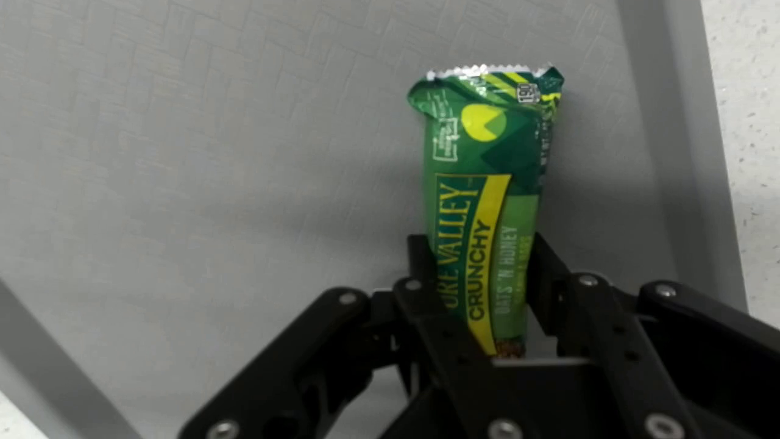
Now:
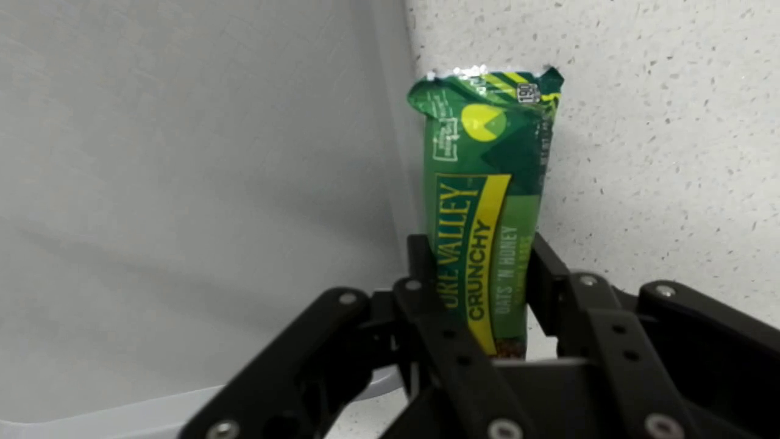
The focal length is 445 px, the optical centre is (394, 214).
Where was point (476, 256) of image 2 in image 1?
moved
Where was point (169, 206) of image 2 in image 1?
hidden
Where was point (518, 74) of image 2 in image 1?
moved
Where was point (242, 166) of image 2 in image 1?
hidden
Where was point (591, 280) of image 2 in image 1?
on the gripper
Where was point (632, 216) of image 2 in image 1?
out of view
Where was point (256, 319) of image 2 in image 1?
hidden
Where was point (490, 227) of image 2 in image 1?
moved
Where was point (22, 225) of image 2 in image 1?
hidden
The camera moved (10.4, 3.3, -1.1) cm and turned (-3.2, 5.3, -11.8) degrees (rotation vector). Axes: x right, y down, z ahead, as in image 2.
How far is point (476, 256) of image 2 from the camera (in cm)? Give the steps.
Same point in image 1: it moved, so can't triangulate
Depth by eye: about 14.3 cm
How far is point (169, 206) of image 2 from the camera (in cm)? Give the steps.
Same point in image 1: hidden, so can't triangulate
Depth by eye: about 21.6 cm
